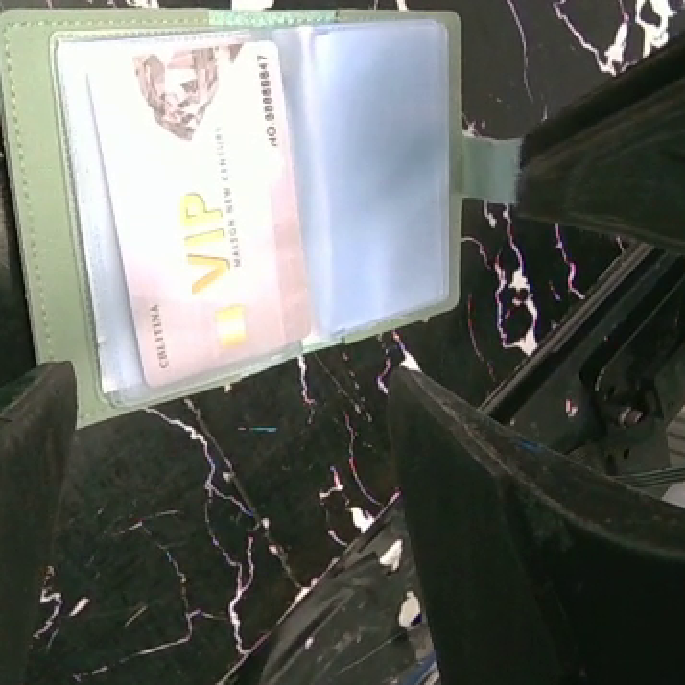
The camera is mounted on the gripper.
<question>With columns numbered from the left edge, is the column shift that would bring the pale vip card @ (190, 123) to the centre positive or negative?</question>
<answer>positive</answer>
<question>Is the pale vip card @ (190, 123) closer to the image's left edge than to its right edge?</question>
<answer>yes</answer>
